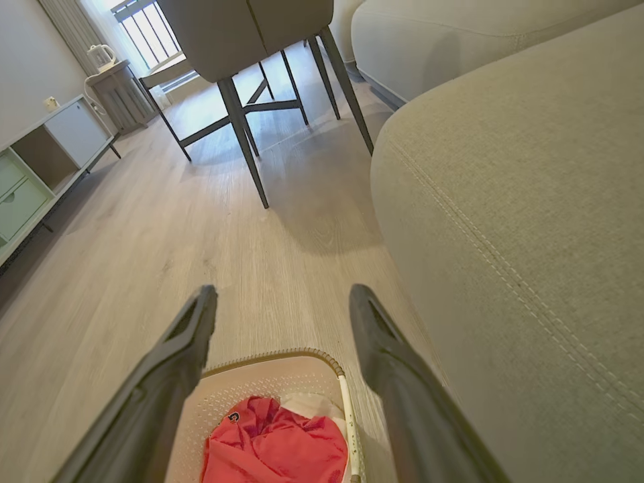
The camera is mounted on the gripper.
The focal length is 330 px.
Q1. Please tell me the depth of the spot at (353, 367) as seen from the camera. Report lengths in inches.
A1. 23.8 inches.

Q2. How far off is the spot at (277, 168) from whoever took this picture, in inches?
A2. 53.4 inches.

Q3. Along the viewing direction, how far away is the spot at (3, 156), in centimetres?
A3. 151.0 centimetres.

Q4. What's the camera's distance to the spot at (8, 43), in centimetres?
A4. 226.3 centimetres.

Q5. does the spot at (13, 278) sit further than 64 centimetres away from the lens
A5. Yes.

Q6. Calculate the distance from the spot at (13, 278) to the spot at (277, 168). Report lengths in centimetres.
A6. 156.0 centimetres.

